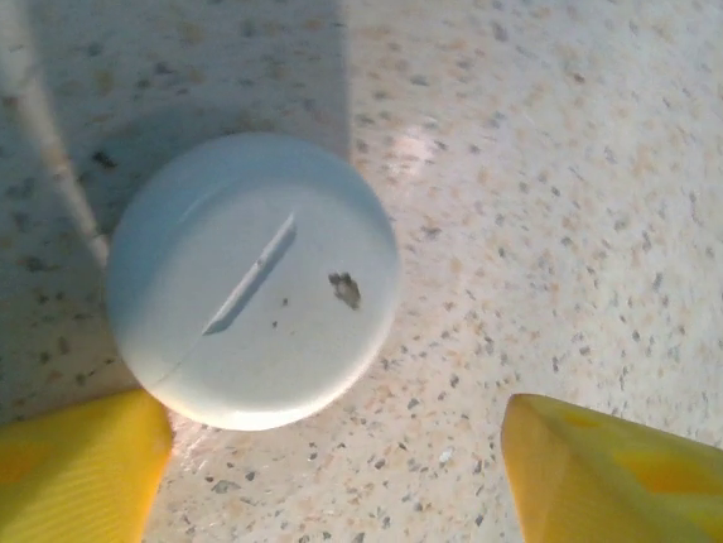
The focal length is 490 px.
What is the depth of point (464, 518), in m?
0.135
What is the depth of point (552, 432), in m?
0.074
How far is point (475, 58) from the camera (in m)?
0.106
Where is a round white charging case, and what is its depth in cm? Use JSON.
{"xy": [254, 279], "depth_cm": 7.4}
